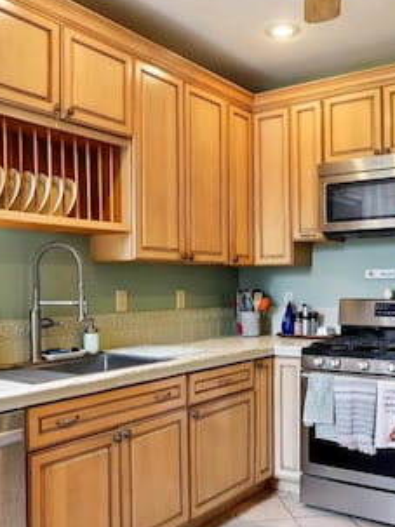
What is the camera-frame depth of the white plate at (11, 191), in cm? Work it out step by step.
Opposite edges: (16, 169), (8, 209)
Actual size parallel to the image plane ~ 17.4 cm
Size in the image = sqrt((16 - 8)**2 + (209 - 169)**2) = 41 px
Focal length ~ 550 px
Depth = focal length * actual size / size in the image = 550 * 17.4 / 41 = 233.4 cm
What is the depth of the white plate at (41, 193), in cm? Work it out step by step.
Opposite edges: (44, 174), (35, 213)
Actual size parallel to the image plane ~ 17.8 cm
Size in the image = sqrt((44 - 35)**2 + (213 - 174)**2) = 40 px
Depth = focal length * actual size / size in the image = 550 * 17.8 / 40 = 244.8 cm
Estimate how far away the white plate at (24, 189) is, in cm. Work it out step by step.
Opposite edges: (30, 171), (21, 211)
Actual size parallel to the image plane ~ 17.9 cm
Size in the image = sqrt((30 - 21)**2 + (211 - 171)**2) = 41 px
Depth = focal length * actual size / size in the image = 550 * 17.9 / 41 = 240.1 cm
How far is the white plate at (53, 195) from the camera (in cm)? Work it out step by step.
Opposite edges: (59, 176), (49, 215)
Actual size parallel to the image plane ~ 18.0 cm
Size in the image = sqrt((59 - 49)**2 + (215 - 176)**2) = 40 px
Depth = focal length * actual size / size in the image = 550 * 18.0 / 40 = 247.5 cm
